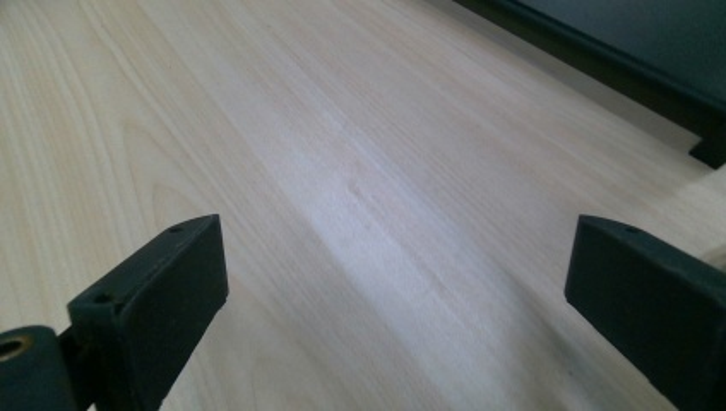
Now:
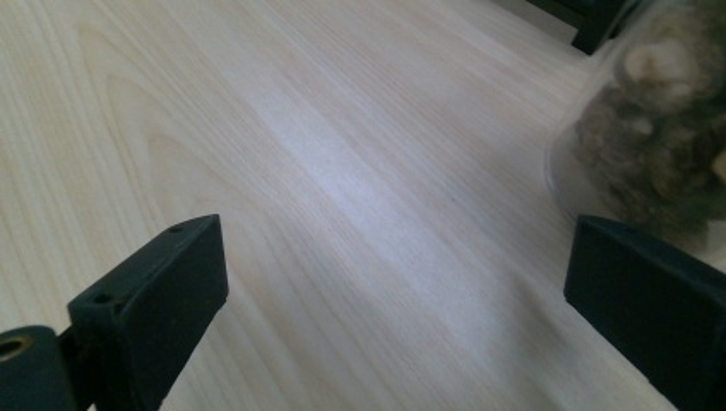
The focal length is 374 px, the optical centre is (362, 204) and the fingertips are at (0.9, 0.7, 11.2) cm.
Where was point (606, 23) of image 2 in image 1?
out of view
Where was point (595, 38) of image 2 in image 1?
[725, 151]
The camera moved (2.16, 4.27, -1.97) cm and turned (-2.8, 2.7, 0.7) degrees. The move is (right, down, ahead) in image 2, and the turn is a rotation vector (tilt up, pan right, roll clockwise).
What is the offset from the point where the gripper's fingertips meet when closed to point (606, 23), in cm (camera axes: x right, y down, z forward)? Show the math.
Same point in image 1: out of view, so can't triangulate
Depth ≈ 14.6 cm
Right of the camera ≈ 9.7 cm
Down from the camera ≈ -7.2 cm
From the fingertips = (right, down, depth) - fingertips = (9.7, -7.2, 14.6) - (0.9, 0.7, 11.2) = (8.8, -7.9, 3.4) cm
Would closing now pinch that exact spot? no
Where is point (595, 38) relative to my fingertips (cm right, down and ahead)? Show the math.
Same point in image 1: (725, 151)
Lens distortion: small
Corrected for the turn = (725, 151) rotated by (2.8, -2.7, -0.7) degrees = (694, 131)
Shift in x = 694 - 595 = 99 px
Pixels from centre = 694 - 362 = 332 px
Depth = (focal length * move right - pixels from centre * move ahead) / shift = (374 * 2.16 - 332 * (-1.97)) / 99 = (807.84 - (-654.04)) / 99 = 1461.88 / 99 = 14.8 cm
Right of the camera ≈ 9.4 cm
Down from the camera ≈ -6.6 cm
From the fingertips = (right, down, depth) - fingertips = (9.4, -6.6, 14.8) - (0.9, 0.7, 11.2) = (8.5, -7.3, 3.6) cm
Would closing now pinch that exact spot? no
